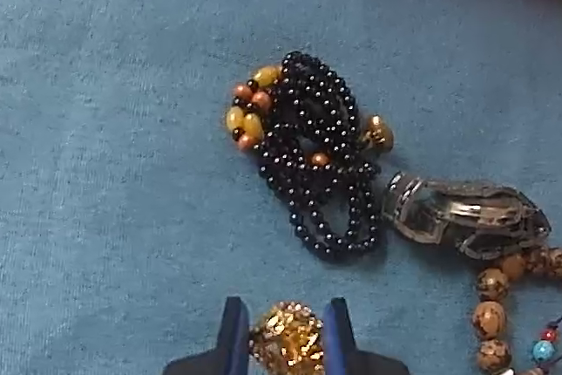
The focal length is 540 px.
Is there more horizontal room between the dark metal watch and the left edge of the photo than between it and the right edge? -> yes
For the dark metal watch to be kept by the crop, which half of the frame should be trimmed off, left or right? -> left
